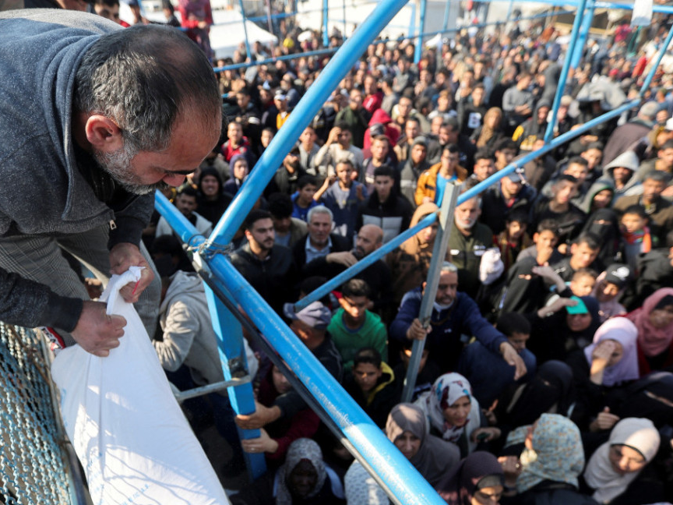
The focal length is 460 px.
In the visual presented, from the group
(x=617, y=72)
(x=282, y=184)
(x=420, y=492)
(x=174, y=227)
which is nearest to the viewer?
(x=420, y=492)

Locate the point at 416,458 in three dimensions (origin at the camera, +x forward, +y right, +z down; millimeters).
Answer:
(2549, 437, 1133)

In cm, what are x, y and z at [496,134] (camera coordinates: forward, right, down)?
(678, 232, -172)

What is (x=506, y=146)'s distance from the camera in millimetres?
5681

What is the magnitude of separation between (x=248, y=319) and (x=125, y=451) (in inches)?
18.1

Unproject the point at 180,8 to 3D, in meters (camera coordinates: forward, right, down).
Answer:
(7.18, -2.45, -3.83)

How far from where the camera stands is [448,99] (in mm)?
7318

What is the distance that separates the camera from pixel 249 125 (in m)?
7.30

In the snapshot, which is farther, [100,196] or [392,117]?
[392,117]

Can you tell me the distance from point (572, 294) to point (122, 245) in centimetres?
346

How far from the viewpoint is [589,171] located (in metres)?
5.78

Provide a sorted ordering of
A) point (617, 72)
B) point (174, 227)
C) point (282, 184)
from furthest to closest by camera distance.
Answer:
point (617, 72) > point (282, 184) > point (174, 227)

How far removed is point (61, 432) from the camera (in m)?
1.64

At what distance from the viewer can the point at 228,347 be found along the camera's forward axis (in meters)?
1.78

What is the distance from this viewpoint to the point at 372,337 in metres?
3.29

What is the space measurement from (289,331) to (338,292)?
8.56ft

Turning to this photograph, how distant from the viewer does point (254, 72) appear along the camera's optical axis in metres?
10.6

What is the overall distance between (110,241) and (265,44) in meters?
15.0

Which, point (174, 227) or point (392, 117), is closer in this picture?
point (174, 227)

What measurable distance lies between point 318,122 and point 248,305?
6946mm

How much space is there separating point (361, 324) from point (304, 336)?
0.50m

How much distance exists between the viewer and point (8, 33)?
41.0 inches

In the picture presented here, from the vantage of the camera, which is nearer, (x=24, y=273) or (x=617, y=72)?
(x=24, y=273)
